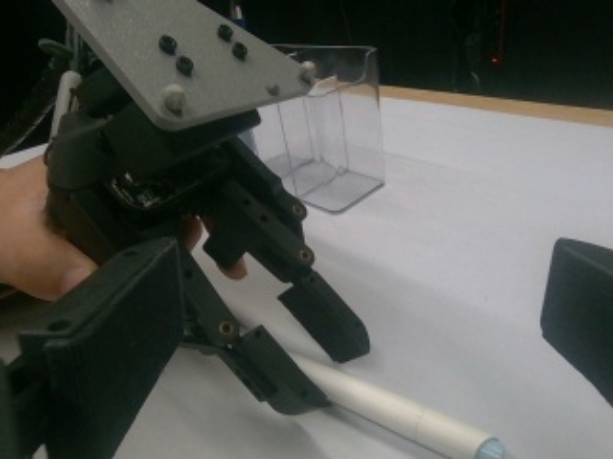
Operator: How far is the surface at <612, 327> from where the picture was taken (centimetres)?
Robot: 7.2cm.
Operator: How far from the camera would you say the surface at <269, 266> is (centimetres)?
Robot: 18.7cm.
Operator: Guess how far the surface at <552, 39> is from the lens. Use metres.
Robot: 1.617m.
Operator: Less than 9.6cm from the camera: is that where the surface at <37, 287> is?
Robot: Nope.
